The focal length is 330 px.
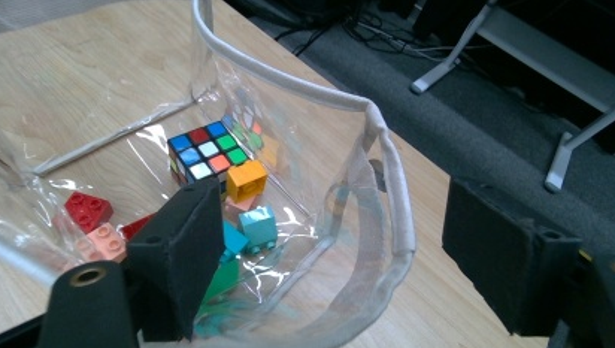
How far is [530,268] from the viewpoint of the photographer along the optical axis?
0.210ft

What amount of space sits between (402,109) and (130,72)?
1.353 m

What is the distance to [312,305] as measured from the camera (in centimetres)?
30.4

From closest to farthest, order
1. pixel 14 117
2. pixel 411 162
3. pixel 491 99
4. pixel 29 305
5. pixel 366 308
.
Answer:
pixel 366 308
pixel 29 305
pixel 14 117
pixel 411 162
pixel 491 99

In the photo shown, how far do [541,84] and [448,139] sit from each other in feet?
2.639

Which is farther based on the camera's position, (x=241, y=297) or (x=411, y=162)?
(x=411, y=162)

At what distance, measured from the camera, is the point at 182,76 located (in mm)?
424

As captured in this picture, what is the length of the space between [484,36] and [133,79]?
1794 millimetres

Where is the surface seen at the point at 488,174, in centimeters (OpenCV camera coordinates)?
(81.7, 0.0, 146.0)

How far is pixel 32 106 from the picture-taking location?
1.134ft

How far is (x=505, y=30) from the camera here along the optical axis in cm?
160.2

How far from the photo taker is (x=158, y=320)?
0.066 meters

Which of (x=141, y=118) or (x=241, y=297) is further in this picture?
(x=141, y=118)

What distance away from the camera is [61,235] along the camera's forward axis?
28.2 centimetres

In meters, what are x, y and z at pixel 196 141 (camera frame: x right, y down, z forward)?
(-0.104, -0.031, 0.304)

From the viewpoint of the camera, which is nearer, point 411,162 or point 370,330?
point 370,330

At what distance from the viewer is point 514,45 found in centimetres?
160.9

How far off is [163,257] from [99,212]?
26.9 cm

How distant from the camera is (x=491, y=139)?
5.263ft

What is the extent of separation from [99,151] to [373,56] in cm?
165.1

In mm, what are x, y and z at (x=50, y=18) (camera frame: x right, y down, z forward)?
(-175, -106, 220)

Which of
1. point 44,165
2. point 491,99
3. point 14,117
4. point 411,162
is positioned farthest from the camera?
point 491,99

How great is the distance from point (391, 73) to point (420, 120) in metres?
0.325
